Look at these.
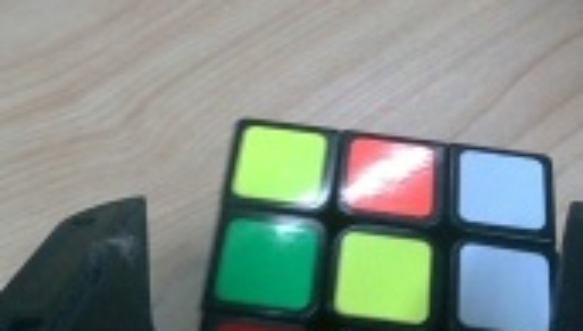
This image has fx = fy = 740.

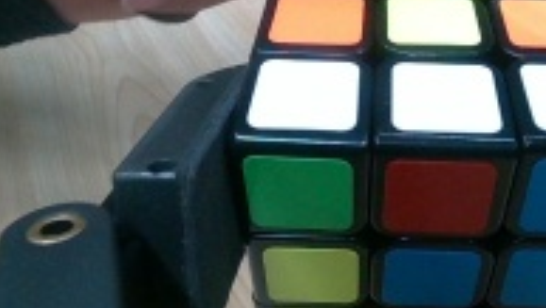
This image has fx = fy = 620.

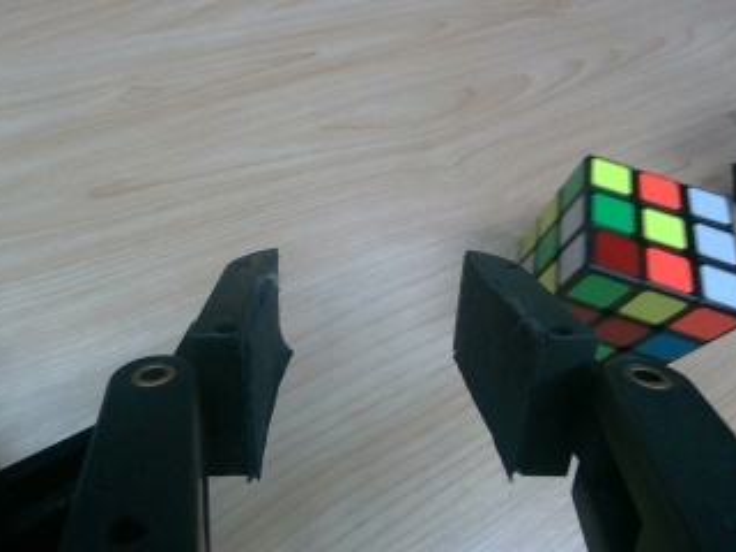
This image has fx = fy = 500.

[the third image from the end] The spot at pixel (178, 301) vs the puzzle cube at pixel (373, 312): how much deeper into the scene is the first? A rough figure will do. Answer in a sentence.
That's about 60 mm.
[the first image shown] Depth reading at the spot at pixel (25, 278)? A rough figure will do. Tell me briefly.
Depth: 80 mm.
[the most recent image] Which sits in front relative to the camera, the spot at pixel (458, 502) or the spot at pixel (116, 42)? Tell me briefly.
The spot at pixel (458, 502), it seems.
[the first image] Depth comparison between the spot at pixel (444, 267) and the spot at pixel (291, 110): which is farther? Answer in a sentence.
The spot at pixel (291, 110) is farther.
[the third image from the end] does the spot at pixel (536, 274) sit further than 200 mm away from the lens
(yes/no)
no
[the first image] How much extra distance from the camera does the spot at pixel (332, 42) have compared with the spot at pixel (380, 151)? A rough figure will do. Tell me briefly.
Estimated 90 mm.
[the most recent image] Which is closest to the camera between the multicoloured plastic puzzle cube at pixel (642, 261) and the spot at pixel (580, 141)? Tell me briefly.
Closer: the multicoloured plastic puzzle cube at pixel (642, 261)
